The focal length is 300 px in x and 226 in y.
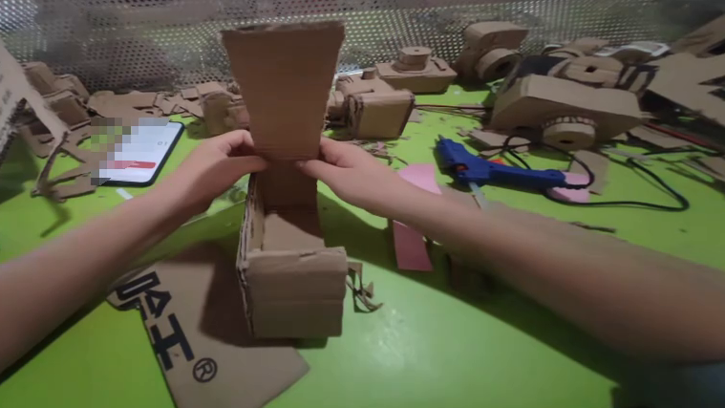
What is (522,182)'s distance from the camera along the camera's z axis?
1.374ft

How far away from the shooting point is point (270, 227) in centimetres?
30.0

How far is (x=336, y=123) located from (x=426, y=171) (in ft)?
0.55

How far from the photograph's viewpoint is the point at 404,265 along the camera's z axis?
31.7 centimetres

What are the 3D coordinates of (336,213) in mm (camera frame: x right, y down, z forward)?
(-29, 14, 346)

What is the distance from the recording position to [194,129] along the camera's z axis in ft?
1.32

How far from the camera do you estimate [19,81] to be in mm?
192

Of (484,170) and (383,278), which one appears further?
(484,170)

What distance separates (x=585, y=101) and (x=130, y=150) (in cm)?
59.8

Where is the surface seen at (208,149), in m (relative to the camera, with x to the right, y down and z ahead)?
(-0.128, -0.059, 0.231)

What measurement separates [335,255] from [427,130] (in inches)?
15.15

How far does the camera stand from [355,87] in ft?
1.39

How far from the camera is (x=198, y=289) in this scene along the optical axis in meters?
0.25

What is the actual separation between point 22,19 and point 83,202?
40.5 centimetres

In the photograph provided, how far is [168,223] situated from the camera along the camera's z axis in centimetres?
21.1

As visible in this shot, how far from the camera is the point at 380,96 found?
0.38 m

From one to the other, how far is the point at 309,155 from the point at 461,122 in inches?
13.69

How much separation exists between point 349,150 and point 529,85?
32.5cm

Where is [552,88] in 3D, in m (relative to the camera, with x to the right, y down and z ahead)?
(0.235, -0.203, 0.462)
